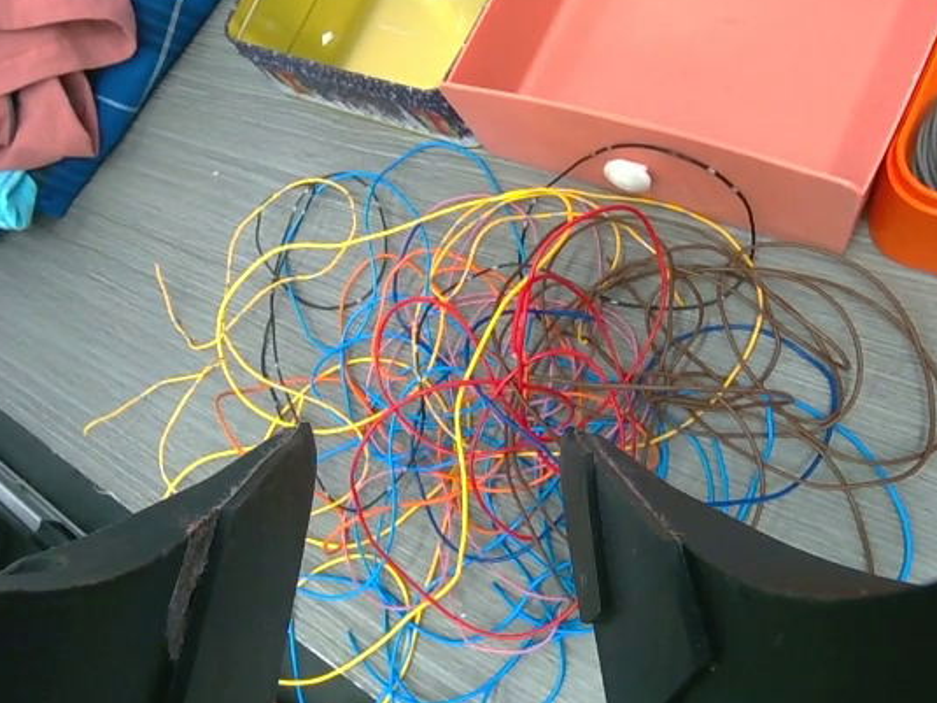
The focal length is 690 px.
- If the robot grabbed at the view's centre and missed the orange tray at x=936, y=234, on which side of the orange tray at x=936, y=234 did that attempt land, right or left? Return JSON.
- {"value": "left"}
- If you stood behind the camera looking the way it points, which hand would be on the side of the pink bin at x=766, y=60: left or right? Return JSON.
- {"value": "right"}
